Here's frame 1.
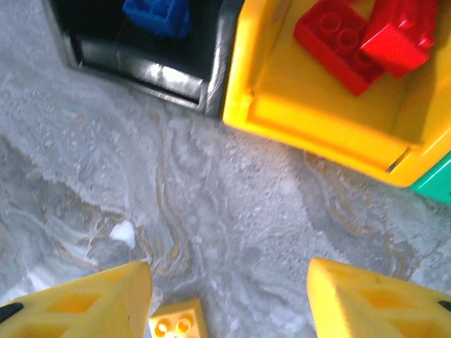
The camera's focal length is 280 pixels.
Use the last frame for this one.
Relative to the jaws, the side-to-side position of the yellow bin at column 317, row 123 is 5.2 cm right.
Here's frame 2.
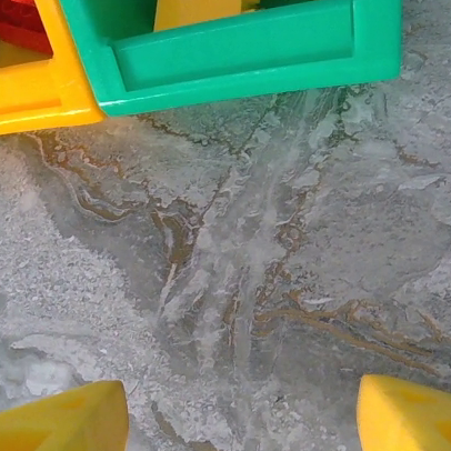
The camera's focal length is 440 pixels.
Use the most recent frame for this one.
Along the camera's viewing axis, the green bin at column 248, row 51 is 15.9 cm out.
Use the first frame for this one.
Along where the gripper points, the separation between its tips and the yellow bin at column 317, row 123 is 8.5 cm.
